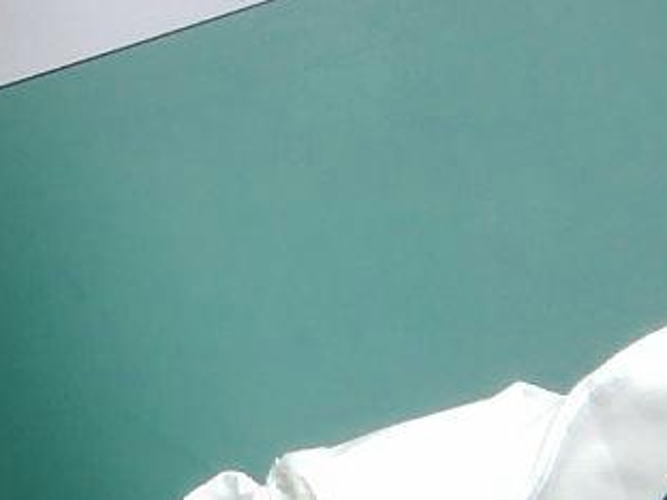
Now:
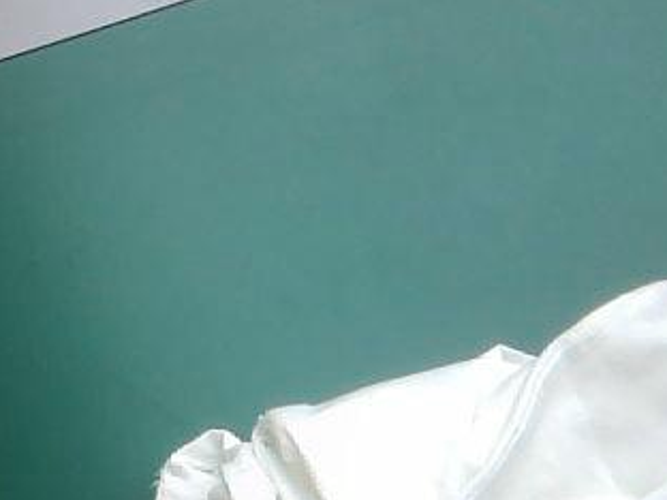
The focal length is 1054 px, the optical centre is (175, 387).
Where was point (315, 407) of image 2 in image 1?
[332, 449]
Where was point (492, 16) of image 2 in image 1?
[512, 37]
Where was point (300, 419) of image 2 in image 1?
[317, 464]
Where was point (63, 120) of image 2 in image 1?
[71, 148]
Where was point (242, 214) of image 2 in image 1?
[255, 246]
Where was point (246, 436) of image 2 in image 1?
[262, 480]
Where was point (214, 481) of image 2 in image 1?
out of view
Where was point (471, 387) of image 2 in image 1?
[492, 428]
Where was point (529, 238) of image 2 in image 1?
[551, 270]
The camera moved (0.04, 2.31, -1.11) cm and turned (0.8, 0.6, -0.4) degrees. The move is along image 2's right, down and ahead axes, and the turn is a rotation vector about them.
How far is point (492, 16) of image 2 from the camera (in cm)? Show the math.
Same point in image 1: (512, 37)
Lens distortion: small
With the camera's turn undone = (512, 37) rotated by (-0.8, -0.6, 0.4) degrees = (501, 57)
Disparity in y = 57 - 16 = 41 px
Pixels from centre = 57 - 387 = -330 px
Depth = (focal length * move down - pixels from centre * move ahead) / disparity = (1054 * 2.31 - (-330) * (-1.11)) / 41 = (2434.74 - 366.3) / 41 = 2068.44 / 41 = 50.4 cm
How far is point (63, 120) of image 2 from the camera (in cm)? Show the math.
Same point in image 1: (71, 148)
Lens distortion: small
With the camera's turn undone = (71, 148) rotated by (-0.8, -0.6, 0.4) degrees = (62, 162)
Disparity in y = 162 - 120 = 42 px
Pixels from centre = 162 - 387 = -225 px
Depth = (focal length * move down - pixels from centre * move ahead) / disparity = (1054 * 2.31 - (-225) * (-1.11)) / 42 = (2434.74 - 249.75) / 42 = 2184.99 / 42 = 52.0 cm
